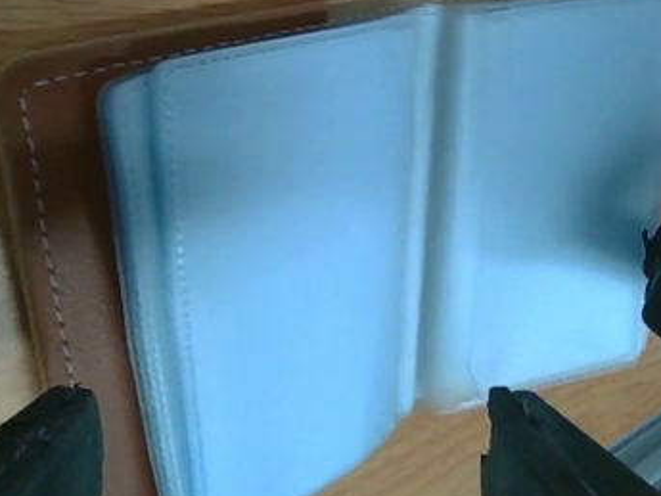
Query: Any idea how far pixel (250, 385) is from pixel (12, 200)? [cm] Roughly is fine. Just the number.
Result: 5
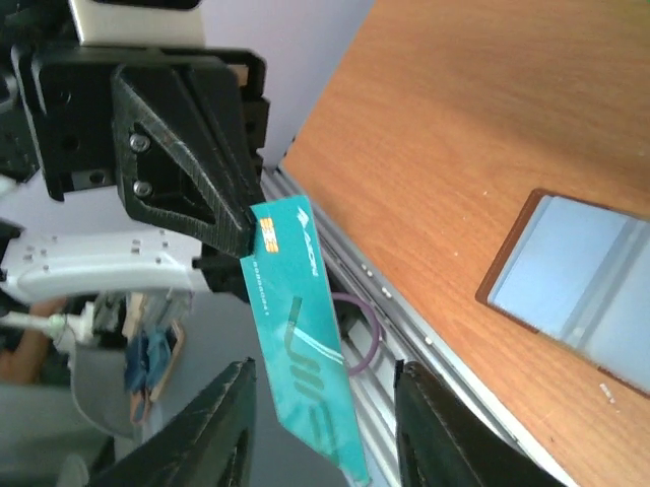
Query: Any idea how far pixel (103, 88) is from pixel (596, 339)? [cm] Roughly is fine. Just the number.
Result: 30
